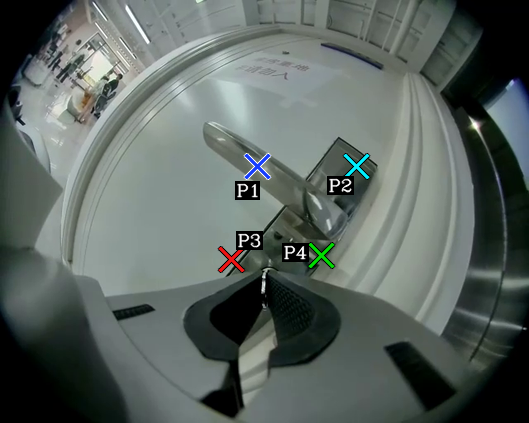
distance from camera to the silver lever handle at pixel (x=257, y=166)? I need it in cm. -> Estimated at 8.0 cm.
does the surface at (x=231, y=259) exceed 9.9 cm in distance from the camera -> yes
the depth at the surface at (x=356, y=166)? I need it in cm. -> Close to 13.5 cm.
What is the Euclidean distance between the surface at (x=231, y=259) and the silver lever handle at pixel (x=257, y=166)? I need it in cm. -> Just about 10.6 cm.
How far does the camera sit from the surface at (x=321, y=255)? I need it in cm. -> Close to 11.2 cm.
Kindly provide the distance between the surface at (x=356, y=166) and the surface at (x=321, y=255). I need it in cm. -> Straight line: 12.1 cm.
